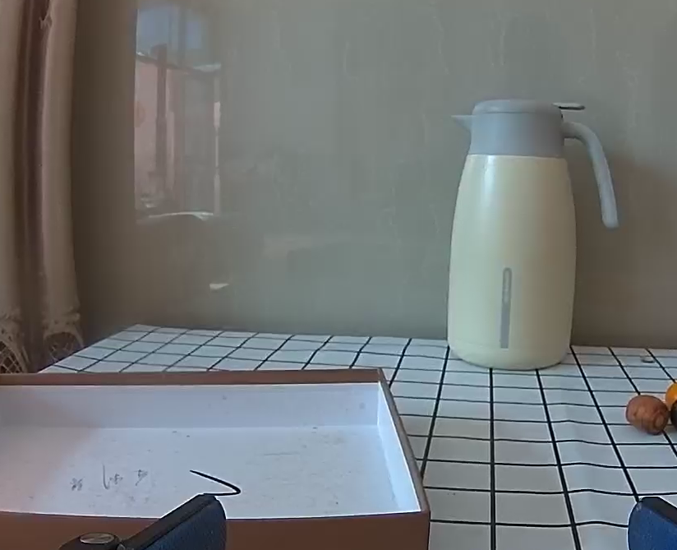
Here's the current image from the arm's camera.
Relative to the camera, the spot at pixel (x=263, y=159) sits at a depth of 0.776 m.
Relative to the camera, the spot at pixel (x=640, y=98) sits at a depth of 0.656 m.
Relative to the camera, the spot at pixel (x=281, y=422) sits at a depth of 0.468 m.
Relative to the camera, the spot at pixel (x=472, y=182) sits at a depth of 0.609 m.
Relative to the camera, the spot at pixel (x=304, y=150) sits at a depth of 0.763 m.
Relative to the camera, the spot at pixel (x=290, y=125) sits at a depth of 0.763 m.
